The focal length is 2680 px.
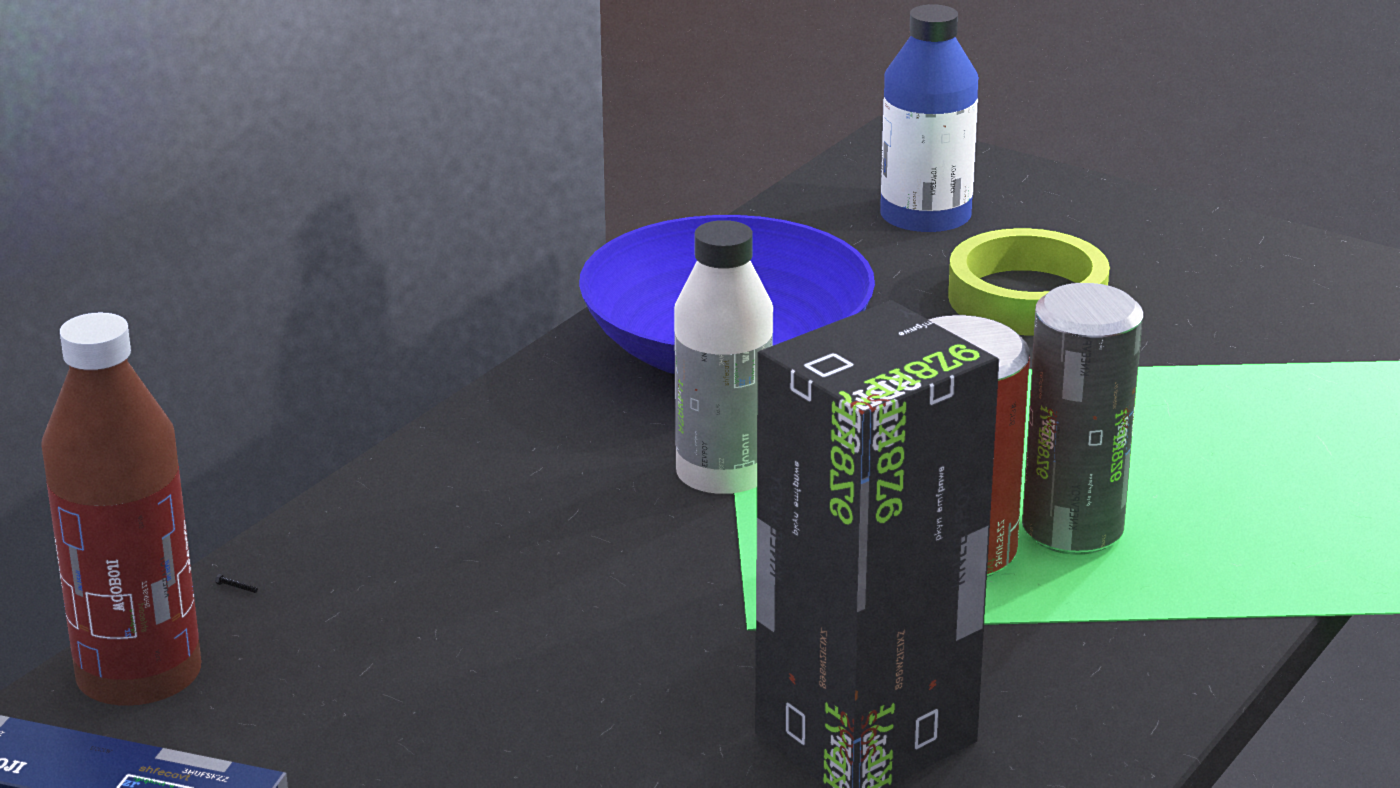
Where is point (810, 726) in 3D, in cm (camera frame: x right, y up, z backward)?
(5.0, -15.0, -120.7)

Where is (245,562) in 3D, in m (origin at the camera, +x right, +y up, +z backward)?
(-0.234, -0.087, -1.377)

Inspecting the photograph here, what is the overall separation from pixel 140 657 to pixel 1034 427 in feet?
1.495

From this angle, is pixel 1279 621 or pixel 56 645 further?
pixel 56 645

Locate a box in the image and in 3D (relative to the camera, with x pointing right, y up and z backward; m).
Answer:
[872,544], at (0.073, -0.064, -1.137)

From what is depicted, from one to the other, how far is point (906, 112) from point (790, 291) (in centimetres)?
15.3

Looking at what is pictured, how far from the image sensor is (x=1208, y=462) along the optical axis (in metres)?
1.458

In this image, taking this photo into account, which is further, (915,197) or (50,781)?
(915,197)

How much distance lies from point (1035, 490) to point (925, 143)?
37.4cm

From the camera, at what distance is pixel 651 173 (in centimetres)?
358.9

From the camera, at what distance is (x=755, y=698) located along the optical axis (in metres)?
1.237

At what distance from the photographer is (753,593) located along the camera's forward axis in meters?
1.348

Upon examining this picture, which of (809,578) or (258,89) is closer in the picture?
(809,578)

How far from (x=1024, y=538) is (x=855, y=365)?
290mm

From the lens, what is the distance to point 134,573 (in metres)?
1.235

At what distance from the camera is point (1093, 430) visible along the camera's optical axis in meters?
1.337

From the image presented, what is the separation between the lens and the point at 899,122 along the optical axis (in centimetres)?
168.2

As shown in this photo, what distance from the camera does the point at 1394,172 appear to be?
358.1cm
